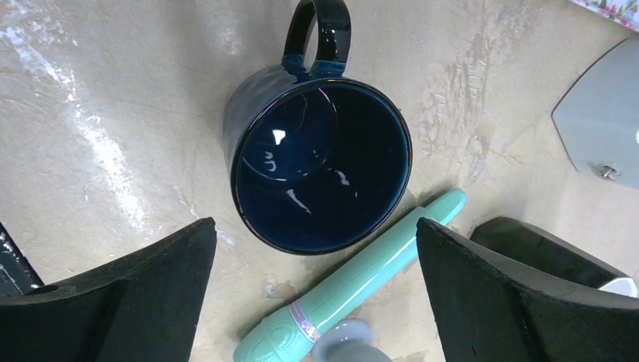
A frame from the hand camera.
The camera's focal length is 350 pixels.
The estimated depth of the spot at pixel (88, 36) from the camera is 18 cm.
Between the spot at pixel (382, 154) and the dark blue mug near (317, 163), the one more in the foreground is the spot at pixel (382, 154).
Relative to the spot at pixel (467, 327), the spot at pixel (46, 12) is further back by 7 cm.
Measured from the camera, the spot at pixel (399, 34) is 23 cm away.
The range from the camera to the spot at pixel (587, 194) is 38 cm.
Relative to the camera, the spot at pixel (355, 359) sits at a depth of 30 cm.
